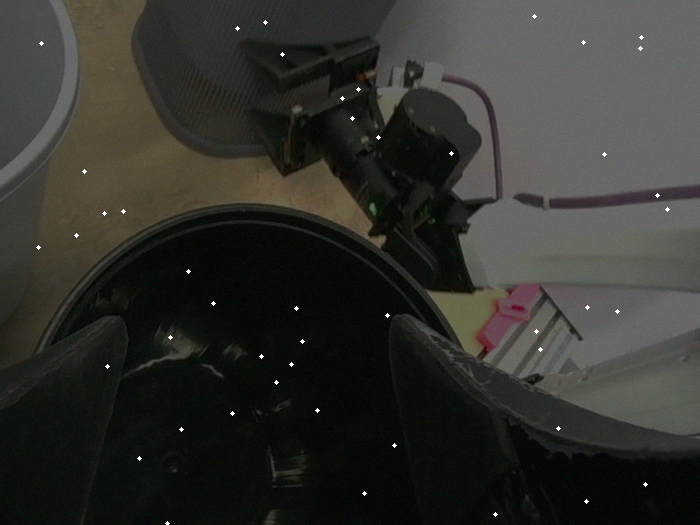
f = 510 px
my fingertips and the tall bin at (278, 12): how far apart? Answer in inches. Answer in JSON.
{"answer_in": 15.2}
